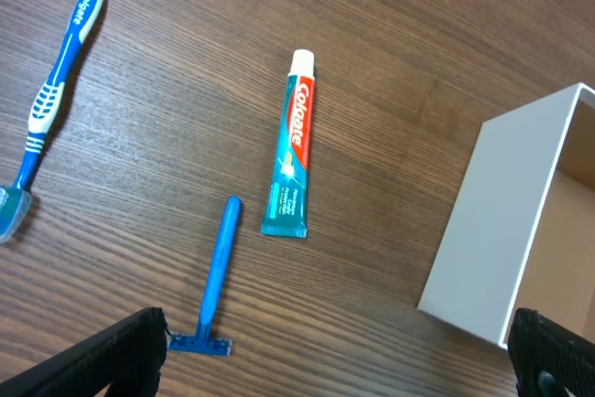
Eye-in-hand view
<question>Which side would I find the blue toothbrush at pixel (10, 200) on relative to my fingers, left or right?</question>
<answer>left</answer>
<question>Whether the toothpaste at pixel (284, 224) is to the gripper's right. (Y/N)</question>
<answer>N</answer>
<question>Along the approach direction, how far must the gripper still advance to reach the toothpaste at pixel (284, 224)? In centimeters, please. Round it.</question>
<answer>roughly 16 centimeters</answer>
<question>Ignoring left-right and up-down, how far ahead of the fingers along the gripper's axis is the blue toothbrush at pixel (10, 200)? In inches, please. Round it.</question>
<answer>roughly 5 inches</answer>
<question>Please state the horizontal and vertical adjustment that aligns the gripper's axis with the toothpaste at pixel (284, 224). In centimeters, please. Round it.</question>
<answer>4 centimeters left / 6 centimeters down</answer>
